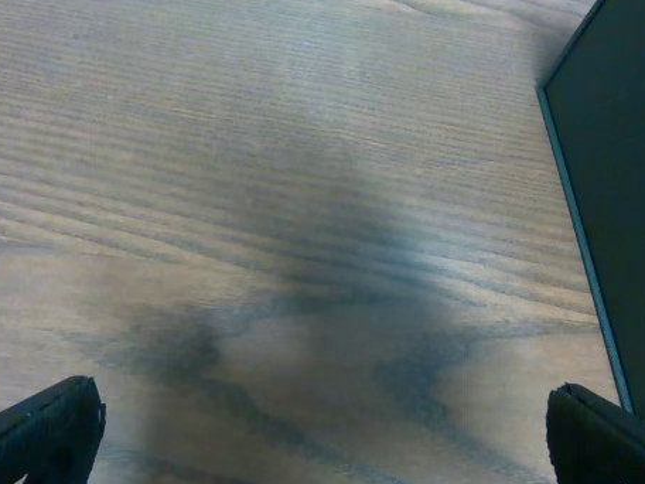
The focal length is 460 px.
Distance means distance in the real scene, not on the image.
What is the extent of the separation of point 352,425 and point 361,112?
15.0 cm

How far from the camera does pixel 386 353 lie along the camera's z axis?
0.183m

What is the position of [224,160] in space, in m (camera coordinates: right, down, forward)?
(-0.046, -0.038, 0.216)

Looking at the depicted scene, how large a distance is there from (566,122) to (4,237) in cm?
26.3

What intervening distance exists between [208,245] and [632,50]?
19.0 cm

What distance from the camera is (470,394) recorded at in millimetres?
179

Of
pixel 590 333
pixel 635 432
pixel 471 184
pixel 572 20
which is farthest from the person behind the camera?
pixel 572 20

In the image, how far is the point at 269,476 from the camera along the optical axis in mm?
161

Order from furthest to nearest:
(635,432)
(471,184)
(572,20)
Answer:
1. (572,20)
2. (471,184)
3. (635,432)

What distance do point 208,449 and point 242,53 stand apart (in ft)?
0.636

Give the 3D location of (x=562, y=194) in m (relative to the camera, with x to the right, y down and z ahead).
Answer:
(0.118, -0.023, 0.224)

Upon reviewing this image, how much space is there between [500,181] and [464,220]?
0.031 meters

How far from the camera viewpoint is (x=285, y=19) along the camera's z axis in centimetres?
26.0

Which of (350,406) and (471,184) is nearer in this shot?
(350,406)

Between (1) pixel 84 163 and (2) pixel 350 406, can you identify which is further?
(1) pixel 84 163

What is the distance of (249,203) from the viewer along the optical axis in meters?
0.208

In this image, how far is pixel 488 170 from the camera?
227 millimetres

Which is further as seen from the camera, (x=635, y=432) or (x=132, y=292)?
(x=132, y=292)

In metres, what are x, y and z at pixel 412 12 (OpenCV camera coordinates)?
(0.054, -0.137, 0.272)

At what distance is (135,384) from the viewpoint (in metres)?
0.171

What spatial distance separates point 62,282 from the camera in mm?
185

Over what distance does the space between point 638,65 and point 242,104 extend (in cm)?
17.3

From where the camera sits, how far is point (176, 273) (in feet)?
0.625
